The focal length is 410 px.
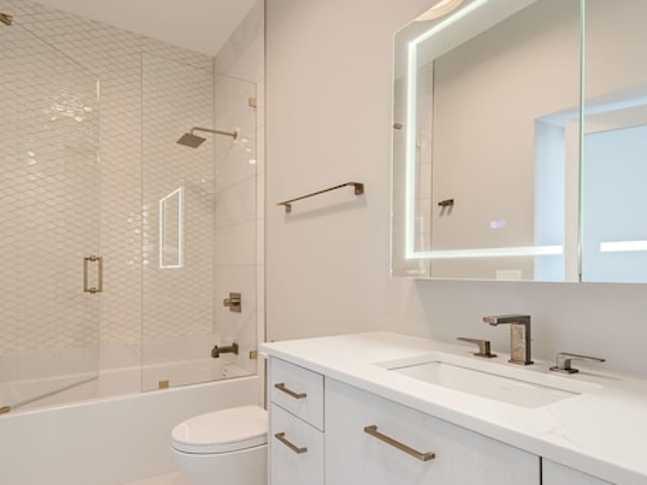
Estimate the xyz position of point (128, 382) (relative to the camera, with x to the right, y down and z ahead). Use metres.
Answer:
(-1.18, 0.84, 2.27)

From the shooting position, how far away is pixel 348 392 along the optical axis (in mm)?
1030

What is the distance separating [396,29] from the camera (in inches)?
67.0

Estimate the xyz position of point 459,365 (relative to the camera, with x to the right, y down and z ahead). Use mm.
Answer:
(396, 369, 1247)

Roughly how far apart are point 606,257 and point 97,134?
286 cm

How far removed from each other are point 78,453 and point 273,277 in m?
1.40

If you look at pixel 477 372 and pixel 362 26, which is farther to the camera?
pixel 362 26

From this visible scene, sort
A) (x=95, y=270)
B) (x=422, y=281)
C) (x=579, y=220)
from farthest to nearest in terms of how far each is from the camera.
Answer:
1. (x=95, y=270)
2. (x=422, y=281)
3. (x=579, y=220)

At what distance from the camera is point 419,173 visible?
1579 millimetres

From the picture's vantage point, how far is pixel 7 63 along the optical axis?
2267 mm

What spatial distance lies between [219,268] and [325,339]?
5.66ft

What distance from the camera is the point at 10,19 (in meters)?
2.14

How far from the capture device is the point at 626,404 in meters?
0.83

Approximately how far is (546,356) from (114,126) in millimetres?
2997

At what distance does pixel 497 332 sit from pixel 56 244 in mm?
2576

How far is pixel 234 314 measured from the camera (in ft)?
9.29

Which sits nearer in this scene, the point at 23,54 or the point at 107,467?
the point at 107,467

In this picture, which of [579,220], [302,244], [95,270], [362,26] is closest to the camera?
[579,220]

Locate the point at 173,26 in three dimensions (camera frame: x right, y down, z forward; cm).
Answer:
(-110, -157, 293)

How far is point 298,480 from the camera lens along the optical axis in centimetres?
119

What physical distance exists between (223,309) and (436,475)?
2.35 m

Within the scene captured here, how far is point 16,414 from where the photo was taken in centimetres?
175

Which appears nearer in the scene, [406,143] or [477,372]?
[477,372]
